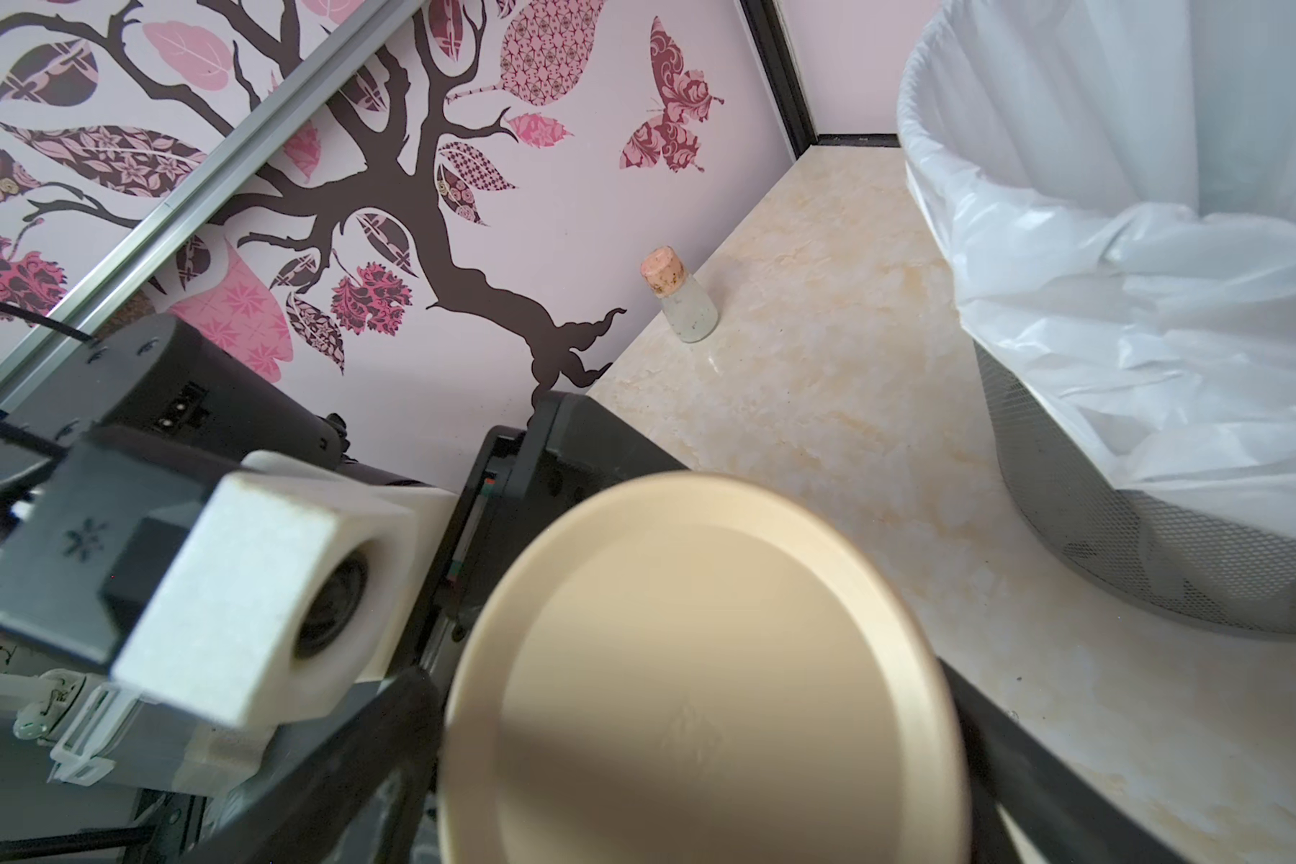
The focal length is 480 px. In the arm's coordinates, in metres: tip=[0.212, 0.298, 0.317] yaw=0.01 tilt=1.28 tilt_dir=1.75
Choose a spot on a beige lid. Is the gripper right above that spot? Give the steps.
Beige lid: pixel (655, 613)
Where the gripper would land: (933, 847)
Error right in the image ≈ 0.006 m (as if seen from straight overhead; perspective puts the point's pixel left of the landing spot)
Error up in the image ≈ 0.006 m
Image right, in the arm's axes = (cos(yaw), sin(yaw)) = (cos(0.01), sin(0.01)) = (1.000, 0.010)
Image up, in the arm's axes = (-sin(yaw), cos(yaw)) = (-0.010, 1.000)
Move = error right * image right + error up * image up = 0.006 * (1.000, 0.010) + 0.006 * (-0.010, 1.000) = (0.006, 0.006) m
Goal = tip + move = (0.212, 0.298) + (0.006, 0.006) = (0.218, 0.304) m
Distance to move = sqrt(0.006^2 + 0.006^2) = 0.008 m
Lined up (within 0.02 m)? 0.008 < 0.02, so yes
